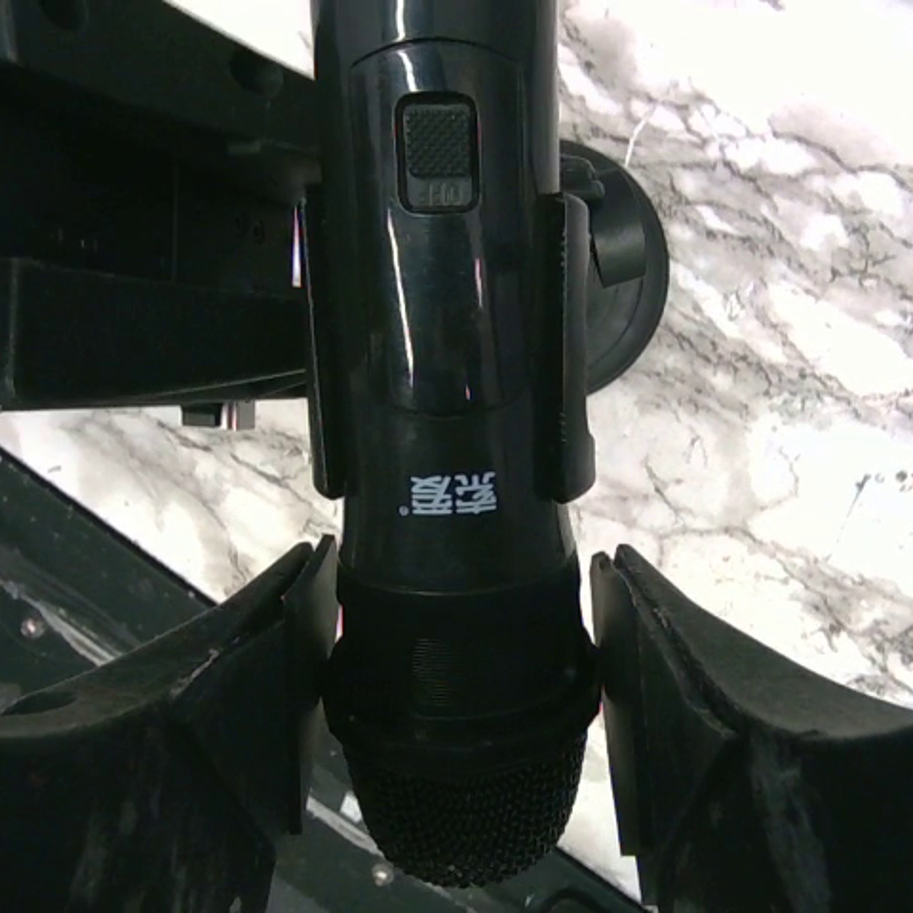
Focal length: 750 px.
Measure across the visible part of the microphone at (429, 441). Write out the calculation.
Real size: about 4.5 cm
Edges: (311, 444), (591, 439)
Size in the image = sqrt((591 - 311)^2 + (444 - 439)^2) = 280 px
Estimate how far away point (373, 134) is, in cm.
10.5
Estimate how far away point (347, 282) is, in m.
0.111
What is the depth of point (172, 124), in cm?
12.3
